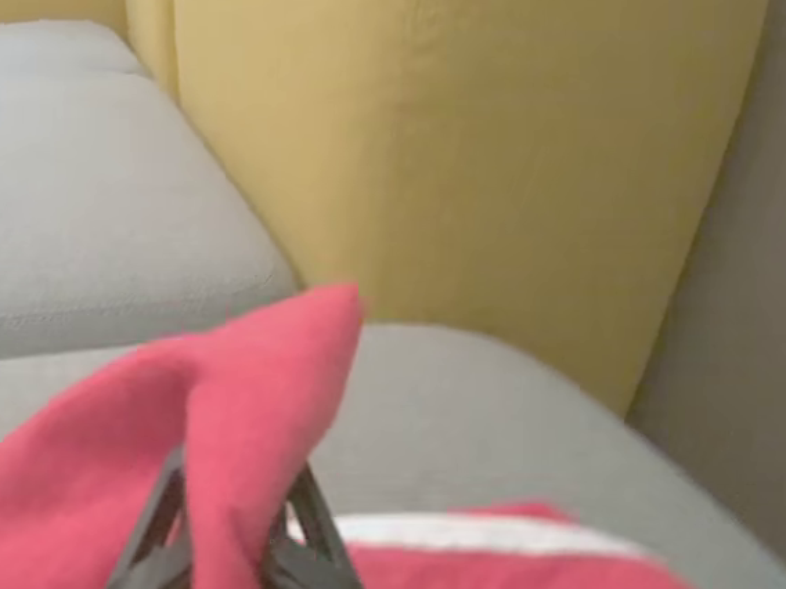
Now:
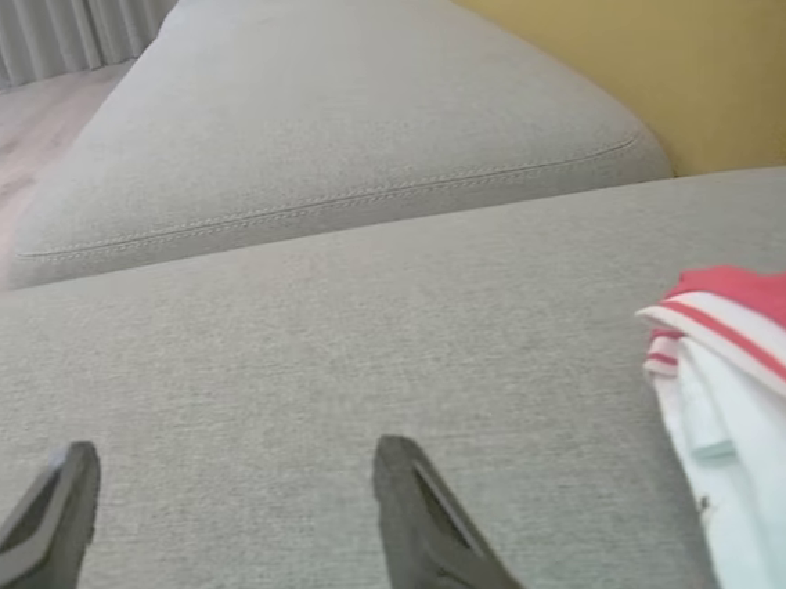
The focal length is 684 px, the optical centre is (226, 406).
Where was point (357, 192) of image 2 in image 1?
[26, 311]
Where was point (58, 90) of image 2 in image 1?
out of view
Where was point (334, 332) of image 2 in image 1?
out of view
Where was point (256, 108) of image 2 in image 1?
out of view
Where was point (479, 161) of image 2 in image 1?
[136, 290]
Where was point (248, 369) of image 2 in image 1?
out of view
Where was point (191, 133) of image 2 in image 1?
out of view
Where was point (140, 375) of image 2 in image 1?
out of view
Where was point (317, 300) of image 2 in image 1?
out of view
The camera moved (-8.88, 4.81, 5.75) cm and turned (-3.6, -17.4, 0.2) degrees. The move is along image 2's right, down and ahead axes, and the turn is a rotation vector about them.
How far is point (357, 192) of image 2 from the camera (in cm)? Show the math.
In image 1: (26, 311)
Lens distortion: small
With the camera's turn undone = (26, 311) rotated by (3.6, 17.4, -0.2) degrees = (238, 272)
Shift in x = 238 − 357 = -119 px
Pixels from centre = 238 − 226 = 12 px
Depth = (focal length × move right − pixels from centre × move ahead) / shift = (684 × (-8.88) − 12 × 5.75) / (-119) = (-6073.92 − 69) / (-119) = -6142.92 / (-119) = 51.6 cm
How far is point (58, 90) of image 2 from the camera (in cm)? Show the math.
In image 1: out of view, so can't triangulate
Depth ≈ 301.9 cm
